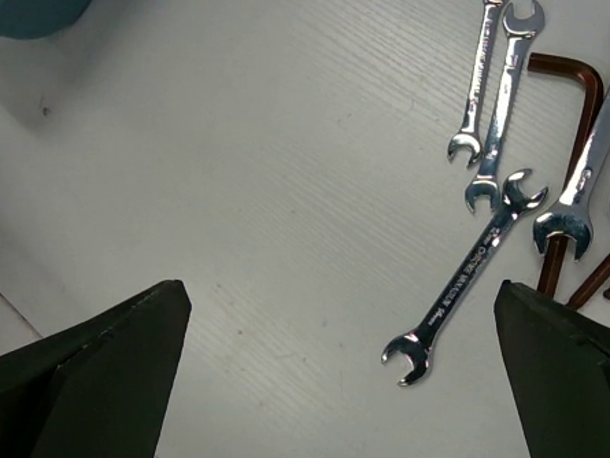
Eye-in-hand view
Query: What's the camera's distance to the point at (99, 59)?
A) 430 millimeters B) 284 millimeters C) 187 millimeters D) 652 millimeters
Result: A
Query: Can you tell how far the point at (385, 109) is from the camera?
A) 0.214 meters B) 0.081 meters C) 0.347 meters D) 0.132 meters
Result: C
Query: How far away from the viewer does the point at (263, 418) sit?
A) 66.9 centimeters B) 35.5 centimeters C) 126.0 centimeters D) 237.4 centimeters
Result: B
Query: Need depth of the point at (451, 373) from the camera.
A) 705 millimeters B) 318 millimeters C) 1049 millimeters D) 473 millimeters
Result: B
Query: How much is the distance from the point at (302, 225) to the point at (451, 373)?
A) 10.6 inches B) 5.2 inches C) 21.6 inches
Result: B
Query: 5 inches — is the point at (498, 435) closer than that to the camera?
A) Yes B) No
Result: B
